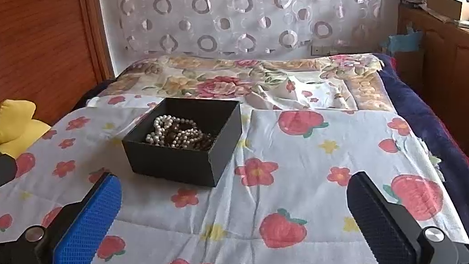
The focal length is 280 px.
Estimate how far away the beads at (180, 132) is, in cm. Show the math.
Actual size ≈ 8.6 cm
Edge pixels: (152, 129), (210, 136)
Size in the image = √((210 - 152)² + (136 - 129)²) = 58 px
Distance from the camera = focal length × actual size / size in the image = 280 × 8.6 / 58 = 41.5 cm
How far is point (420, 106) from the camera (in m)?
0.918
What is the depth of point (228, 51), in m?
2.247
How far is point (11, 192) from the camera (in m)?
0.318
